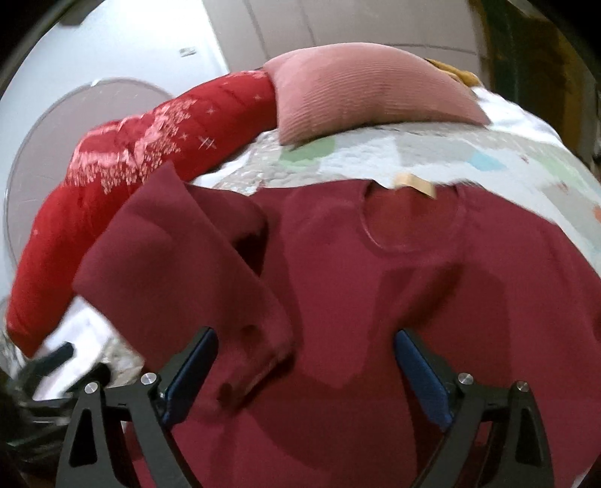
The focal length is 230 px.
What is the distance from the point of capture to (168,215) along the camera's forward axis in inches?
4.45

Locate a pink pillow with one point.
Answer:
(360, 90)

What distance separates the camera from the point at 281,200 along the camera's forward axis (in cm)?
20.1

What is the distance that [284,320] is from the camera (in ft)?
0.403

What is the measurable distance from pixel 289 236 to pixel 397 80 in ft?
1.057

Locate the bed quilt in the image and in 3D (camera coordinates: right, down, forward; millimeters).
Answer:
[432,150], at (156, -135, 221)

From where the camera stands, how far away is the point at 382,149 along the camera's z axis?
0.244 m

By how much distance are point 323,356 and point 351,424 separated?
0.126 ft

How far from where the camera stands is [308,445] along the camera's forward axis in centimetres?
8.4

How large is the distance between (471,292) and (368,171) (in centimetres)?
17.2

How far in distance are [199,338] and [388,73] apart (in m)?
0.411

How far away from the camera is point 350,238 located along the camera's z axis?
0.151 m

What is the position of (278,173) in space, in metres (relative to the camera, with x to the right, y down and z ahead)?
(-0.030, -0.113, 0.276)

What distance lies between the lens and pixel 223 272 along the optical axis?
0.120 meters

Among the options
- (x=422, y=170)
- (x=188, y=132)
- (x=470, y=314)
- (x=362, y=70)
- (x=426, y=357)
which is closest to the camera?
(x=426, y=357)

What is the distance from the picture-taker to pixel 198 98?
0.352 metres

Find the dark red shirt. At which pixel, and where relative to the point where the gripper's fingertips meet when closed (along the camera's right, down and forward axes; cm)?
[394, 285], offset (5.1, -2.4, -0.7)

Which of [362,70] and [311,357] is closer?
[311,357]

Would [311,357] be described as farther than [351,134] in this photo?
No

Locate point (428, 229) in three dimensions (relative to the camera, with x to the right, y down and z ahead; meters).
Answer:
(0.084, -0.022, 0.138)
